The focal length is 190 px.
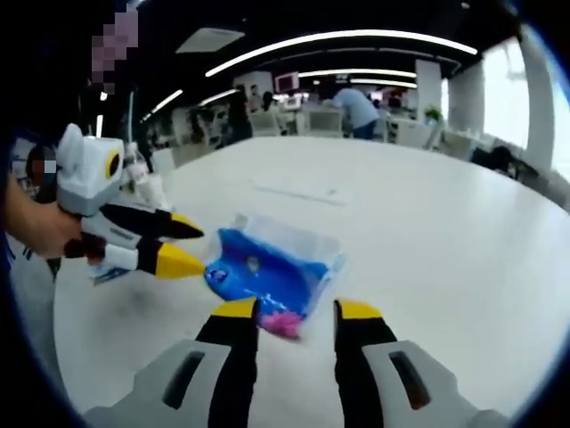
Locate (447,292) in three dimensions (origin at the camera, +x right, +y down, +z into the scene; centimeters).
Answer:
(16.5, 8.2, 14.0)

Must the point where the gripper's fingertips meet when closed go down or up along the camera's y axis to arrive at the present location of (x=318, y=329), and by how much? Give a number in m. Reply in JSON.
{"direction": "down", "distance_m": 0.041}

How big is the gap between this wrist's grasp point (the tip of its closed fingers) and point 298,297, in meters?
0.032

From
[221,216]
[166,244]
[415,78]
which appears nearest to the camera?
[166,244]

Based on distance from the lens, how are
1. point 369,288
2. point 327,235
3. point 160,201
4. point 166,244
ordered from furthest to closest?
point 160,201 > point 327,235 > point 369,288 > point 166,244

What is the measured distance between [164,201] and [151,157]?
21.30 inches

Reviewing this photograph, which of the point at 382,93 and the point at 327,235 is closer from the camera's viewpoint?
the point at 327,235

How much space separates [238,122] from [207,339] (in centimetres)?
370.3

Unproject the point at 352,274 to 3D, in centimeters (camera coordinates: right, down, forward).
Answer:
(6.2, 6.1, 18.9)

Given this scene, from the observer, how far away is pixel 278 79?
9.509 ft

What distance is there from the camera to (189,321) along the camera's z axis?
14.8cm

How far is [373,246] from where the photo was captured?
0.219 metres

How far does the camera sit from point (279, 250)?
0.179 metres

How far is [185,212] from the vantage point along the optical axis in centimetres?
34.1

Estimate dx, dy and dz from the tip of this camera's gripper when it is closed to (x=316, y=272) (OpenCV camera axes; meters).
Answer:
(0.008, -0.010, 0.023)

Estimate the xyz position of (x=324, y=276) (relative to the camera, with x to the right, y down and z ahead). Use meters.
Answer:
(0.024, 0.047, 0.143)

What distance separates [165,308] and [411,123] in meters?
3.081

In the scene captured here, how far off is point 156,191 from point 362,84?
18.027 ft

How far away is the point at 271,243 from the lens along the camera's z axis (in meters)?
0.183

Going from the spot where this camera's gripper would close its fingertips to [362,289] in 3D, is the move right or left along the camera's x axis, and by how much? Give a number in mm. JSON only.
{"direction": "right", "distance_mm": 57}

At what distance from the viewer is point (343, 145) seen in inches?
26.91

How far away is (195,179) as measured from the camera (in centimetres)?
51.5

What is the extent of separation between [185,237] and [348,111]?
246.5 centimetres

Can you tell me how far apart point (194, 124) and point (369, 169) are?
535.6cm

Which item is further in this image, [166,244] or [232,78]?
[232,78]

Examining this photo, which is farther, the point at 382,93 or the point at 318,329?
the point at 382,93

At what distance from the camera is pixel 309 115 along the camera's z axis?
219.8 cm
